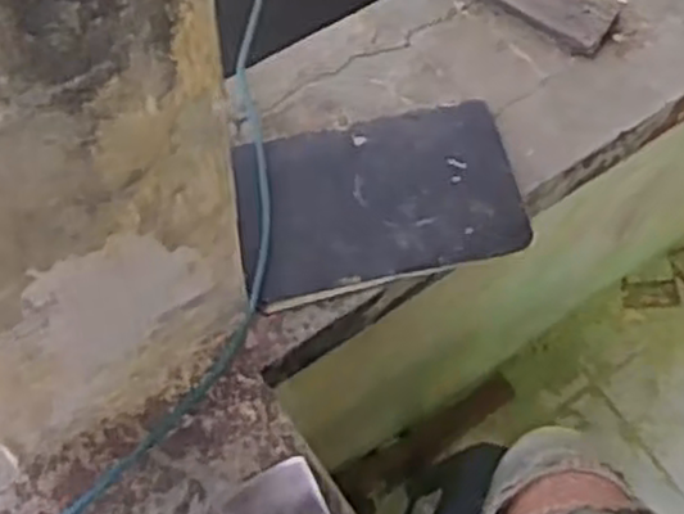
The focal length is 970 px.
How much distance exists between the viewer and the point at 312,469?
2.239 feet

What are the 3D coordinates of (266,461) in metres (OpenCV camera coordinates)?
(-0.053, 0.143, 0.679)

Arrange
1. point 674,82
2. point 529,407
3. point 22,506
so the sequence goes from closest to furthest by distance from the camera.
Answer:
point 22,506, point 674,82, point 529,407

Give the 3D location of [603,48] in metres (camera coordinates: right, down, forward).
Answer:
(0.224, -0.179, 0.836)

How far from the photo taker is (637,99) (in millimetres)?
807

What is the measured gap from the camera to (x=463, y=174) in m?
0.761

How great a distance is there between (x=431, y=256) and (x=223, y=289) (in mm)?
176

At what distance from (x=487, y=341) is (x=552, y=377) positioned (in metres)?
0.323

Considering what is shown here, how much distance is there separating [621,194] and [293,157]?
2.285 ft

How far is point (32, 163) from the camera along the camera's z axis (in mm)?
411

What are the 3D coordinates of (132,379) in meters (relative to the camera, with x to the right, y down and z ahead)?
(-0.146, 0.086, 0.678)

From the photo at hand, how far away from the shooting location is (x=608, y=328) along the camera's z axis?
1.706 meters

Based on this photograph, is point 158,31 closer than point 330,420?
Yes

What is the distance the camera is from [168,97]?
0.436 metres

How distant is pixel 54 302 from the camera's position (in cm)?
51.6

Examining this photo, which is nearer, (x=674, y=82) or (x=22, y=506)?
(x=22, y=506)

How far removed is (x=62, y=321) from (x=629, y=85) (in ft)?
1.688

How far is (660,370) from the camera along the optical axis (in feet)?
5.552

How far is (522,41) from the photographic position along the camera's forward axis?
0.832 metres

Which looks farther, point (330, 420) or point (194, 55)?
point (330, 420)

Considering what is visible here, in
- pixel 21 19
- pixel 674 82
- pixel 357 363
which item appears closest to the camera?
pixel 21 19

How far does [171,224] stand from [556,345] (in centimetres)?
126.0

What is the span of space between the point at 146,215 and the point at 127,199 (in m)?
0.024
